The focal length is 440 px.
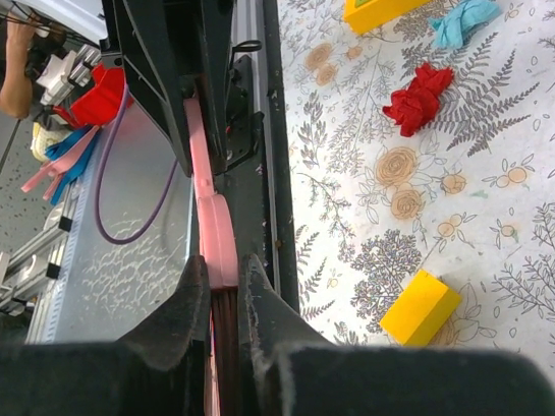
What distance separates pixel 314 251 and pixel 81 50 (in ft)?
4.137

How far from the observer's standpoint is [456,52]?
1.369 ft

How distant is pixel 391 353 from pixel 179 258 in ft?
1.770

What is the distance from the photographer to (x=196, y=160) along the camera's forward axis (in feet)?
0.670

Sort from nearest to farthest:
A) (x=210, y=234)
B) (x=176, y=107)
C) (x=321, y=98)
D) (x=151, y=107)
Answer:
(x=210, y=234)
(x=176, y=107)
(x=151, y=107)
(x=321, y=98)

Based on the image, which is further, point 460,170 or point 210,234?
point 460,170

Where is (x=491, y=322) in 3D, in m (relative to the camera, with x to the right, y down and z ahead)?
(0.138, 0.075, 0.303)

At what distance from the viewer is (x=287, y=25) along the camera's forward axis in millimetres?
633

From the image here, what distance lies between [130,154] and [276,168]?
40.1 centimetres

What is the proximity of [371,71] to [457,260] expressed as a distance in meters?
0.235

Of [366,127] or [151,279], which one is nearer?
[366,127]

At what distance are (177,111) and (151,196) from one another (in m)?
0.492

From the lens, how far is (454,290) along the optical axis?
1.072 feet

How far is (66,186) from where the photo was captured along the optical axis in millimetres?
970

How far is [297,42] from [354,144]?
0.223 m

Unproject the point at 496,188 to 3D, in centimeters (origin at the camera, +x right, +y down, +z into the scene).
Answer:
(15.8, -1.4, 34.0)

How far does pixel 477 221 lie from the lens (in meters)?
0.338

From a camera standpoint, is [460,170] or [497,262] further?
[460,170]

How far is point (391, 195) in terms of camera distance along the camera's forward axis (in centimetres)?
39.5

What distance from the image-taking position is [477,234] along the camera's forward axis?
0.334m

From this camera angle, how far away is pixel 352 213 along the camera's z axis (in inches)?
16.31

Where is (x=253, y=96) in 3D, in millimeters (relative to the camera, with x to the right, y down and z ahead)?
(-35, -153, 604)

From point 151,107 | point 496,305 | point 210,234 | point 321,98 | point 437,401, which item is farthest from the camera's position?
point 321,98
